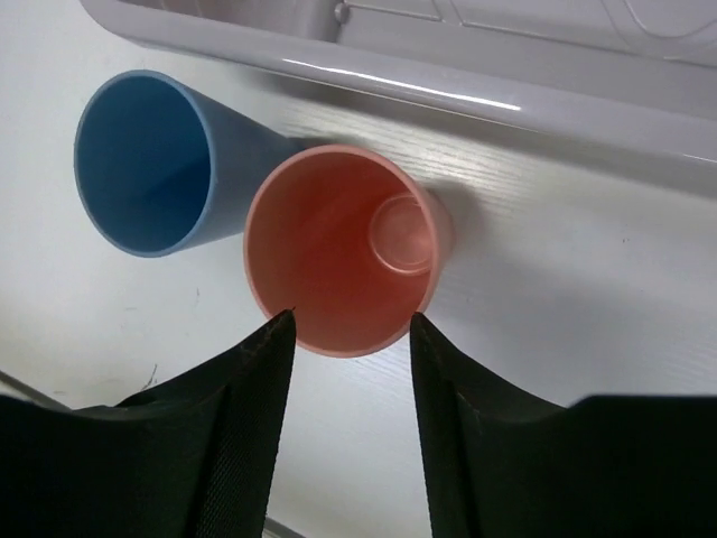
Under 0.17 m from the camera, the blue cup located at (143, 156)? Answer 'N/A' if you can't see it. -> no
